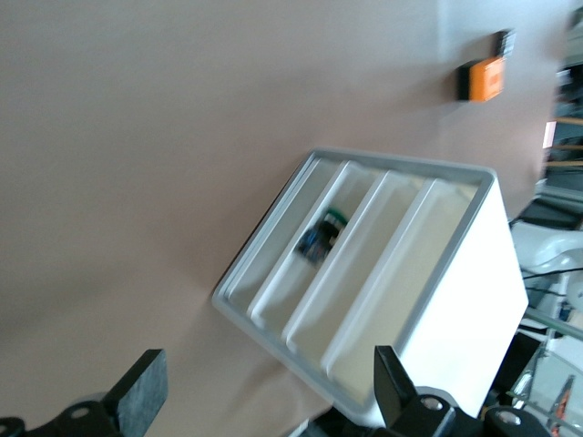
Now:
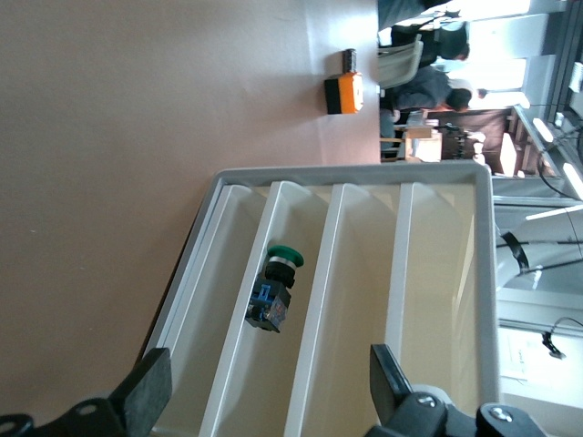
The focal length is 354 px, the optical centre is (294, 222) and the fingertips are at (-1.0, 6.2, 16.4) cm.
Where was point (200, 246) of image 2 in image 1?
[285, 201]
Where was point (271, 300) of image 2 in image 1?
[313, 242]
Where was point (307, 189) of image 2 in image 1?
[365, 171]
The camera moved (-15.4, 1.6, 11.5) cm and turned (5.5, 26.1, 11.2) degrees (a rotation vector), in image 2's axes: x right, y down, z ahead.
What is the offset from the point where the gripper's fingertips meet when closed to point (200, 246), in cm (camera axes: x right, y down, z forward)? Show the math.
Match in image 1: (285, 201)
Lens distortion: small
Corrected for the turn = (285, 201) rotated by (-5.5, -26.1, -11.2) degrees = (109, 255)
Shift in x = 109 - 200 = -91 px
Pixels from centre = 109 - 294 = -185 px
Depth = (focal length * move right - pixels from centre * move ahead) / shift = (354 * (-15.4) - (-185) * 11.5) / (-91) = (-5451.6 - (-2127.5)) / (-91) = -3324.1 / (-91) = 36.5 cm
Right of the camera = (x - centre x) * depth / focal length = (200 - 294) * 36.5 / 354 = -9.7 cm
Down from the camera = (y - centre y) * depth / focal length = (246 - 222) * 36.5 / 354 = 2.5 cm
From the fingertips = (right, down, depth) - fingertips = (-9.7, 2.5, 36.5) - (-1.0, 6.2, 16.4) = (-8.7, -3.7, 20.1) cm
Between the fingers? no
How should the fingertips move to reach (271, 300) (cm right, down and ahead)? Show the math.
Match in image 1: (313, 242)
Lens distortion: small
Corrected for the turn = (313, 242) rotated by (-5.5, -26.1, -11.2) degrees = (152, 292)
Shift in x = 152 - 271 = -119 px
Pixels from centre = 152 - 294 = -142 px
Depth = (focal length * move right - pixels from centre * move ahead) / shift = (354 * (-15.4) - (-142) * 11.5) / (-119) = (-5451.6 - (-1633)) / (-119) = -3818.6 / (-119) = 32.1 cm
Right of the camera = (x - centre x) * depth / focal length = (271 - 294) * 32.1 / 354 = -2.1 cm
Down from the camera = (y - centre y) * depth / focal length = (300 - 222) * 32.1 / 354 = 7.1 cm
From the fingertips = (right, down, depth) - fingertips = (-2.1, 7.1, 32.1) - (-1.0, 6.2, 16.4) = (-1.1, 0.9, 15.7) cm
Between the fingers? no
